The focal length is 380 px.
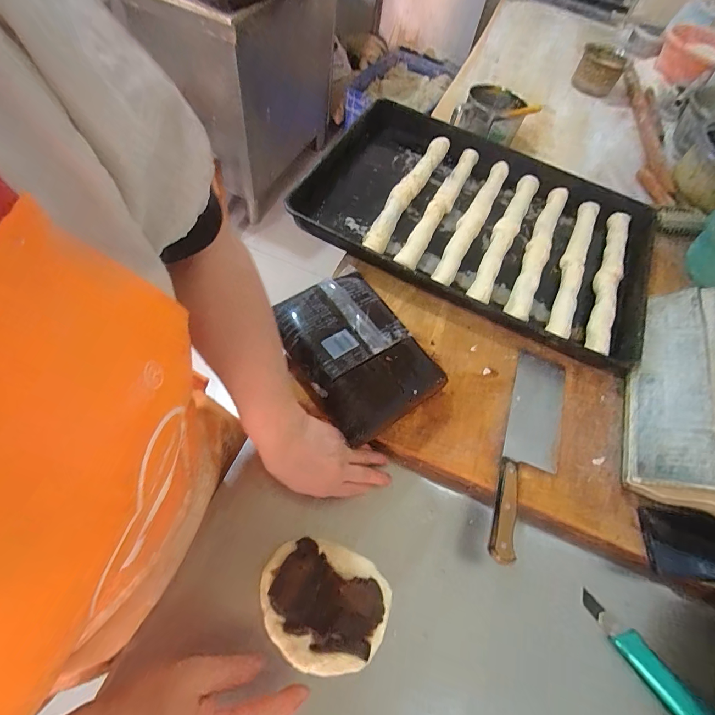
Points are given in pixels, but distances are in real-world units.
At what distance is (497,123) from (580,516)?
33.17 inches

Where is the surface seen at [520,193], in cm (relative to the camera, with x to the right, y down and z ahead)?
(32.8, -33.1, 76.2)

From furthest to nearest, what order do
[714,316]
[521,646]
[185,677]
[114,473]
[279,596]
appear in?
1. [714,316]
2. [521,646]
3. [279,596]
4. [185,677]
5. [114,473]

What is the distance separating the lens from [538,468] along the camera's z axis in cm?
49.3

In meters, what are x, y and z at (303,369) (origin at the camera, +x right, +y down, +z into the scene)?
(-0.066, 0.015, 0.469)

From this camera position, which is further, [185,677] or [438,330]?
[438,330]

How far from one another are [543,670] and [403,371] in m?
0.392

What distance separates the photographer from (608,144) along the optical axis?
40.55 inches

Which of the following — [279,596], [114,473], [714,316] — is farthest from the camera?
[714,316]

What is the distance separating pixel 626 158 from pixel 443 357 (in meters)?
0.872

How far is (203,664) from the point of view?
30.7cm

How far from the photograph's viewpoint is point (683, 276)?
2.389 ft

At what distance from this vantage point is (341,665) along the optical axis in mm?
400

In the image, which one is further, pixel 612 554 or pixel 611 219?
pixel 611 219

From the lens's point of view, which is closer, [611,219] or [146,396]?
[146,396]

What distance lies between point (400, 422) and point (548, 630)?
303mm

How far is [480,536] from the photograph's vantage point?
499mm

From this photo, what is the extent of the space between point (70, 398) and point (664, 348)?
695 millimetres

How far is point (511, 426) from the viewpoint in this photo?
0.518 m

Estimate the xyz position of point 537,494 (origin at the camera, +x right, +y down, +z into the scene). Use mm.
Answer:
(229, 174, 482)

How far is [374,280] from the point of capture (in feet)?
2.030

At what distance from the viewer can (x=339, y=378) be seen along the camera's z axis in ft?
1.505

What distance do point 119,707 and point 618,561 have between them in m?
0.548
